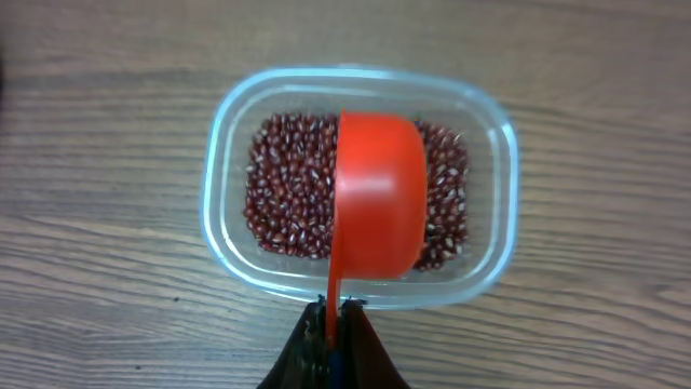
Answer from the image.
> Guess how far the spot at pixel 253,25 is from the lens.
0.259 m
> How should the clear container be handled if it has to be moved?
Keep it level and move it slowly so that its contents don't spill.
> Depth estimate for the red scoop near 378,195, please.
0.110 m
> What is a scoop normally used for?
It is normally used for picking up and transferring loose items such as beans, grains or powders.
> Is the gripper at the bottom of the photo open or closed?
It is closed around a thin red handle.
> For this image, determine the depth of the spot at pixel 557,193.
0.248 m
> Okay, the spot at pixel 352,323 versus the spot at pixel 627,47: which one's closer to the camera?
the spot at pixel 352,323
